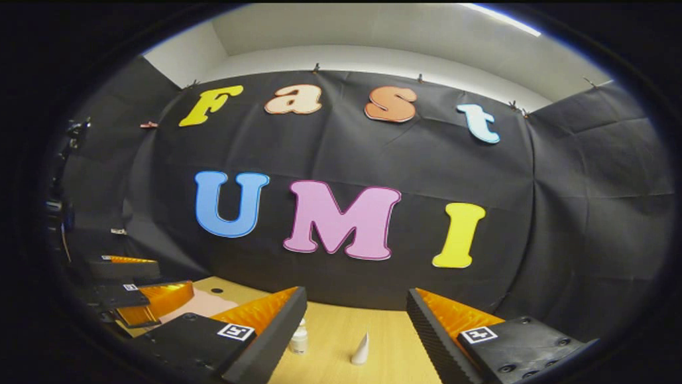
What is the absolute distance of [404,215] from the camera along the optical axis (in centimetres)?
66.2

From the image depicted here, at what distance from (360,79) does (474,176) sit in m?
0.696

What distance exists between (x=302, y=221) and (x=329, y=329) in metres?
0.444

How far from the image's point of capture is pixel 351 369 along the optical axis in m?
0.301

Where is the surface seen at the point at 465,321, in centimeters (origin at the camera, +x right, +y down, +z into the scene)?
(6.7, 7.6, 6.8)

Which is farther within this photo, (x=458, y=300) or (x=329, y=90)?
(x=329, y=90)

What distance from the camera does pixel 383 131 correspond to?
28.17 inches

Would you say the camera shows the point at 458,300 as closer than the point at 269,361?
No

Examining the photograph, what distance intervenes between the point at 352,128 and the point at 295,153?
0.234 metres

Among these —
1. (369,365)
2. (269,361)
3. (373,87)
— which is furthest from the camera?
(373,87)

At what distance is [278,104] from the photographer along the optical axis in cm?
78.6

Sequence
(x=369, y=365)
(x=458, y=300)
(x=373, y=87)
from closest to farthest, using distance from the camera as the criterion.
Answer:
1. (x=369, y=365)
2. (x=458, y=300)
3. (x=373, y=87)

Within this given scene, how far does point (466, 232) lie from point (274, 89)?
110.1cm

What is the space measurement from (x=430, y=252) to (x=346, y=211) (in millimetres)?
347

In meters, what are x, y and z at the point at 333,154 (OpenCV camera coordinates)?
(-0.027, -0.152, 0.710)

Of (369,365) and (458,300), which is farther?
(458,300)

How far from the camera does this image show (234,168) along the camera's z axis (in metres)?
0.746

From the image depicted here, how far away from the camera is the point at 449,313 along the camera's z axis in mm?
82

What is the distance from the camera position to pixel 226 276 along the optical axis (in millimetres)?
734

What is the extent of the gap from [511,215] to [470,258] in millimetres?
305

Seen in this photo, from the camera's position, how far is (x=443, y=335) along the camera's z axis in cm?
6.1

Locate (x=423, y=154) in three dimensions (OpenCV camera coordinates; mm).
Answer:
(300, -166, 688)

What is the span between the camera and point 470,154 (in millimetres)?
672
